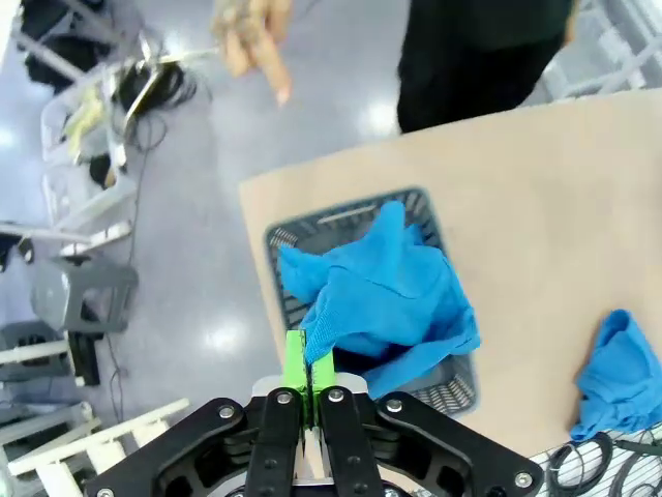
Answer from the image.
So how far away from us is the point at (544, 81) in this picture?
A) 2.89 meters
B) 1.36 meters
B
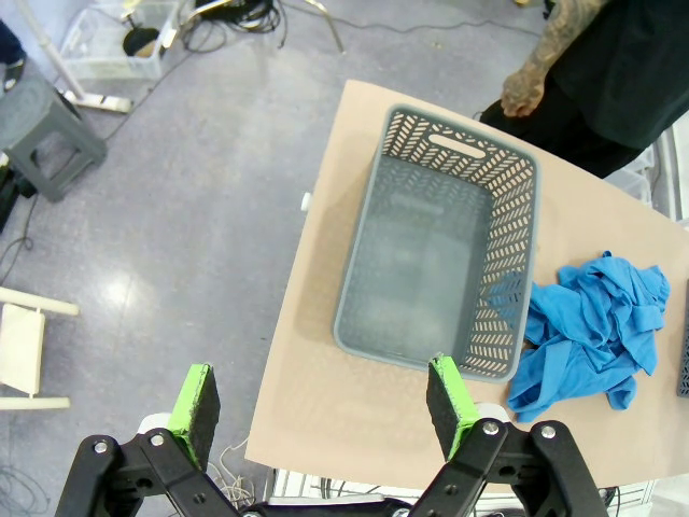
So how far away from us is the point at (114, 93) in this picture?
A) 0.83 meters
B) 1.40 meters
B
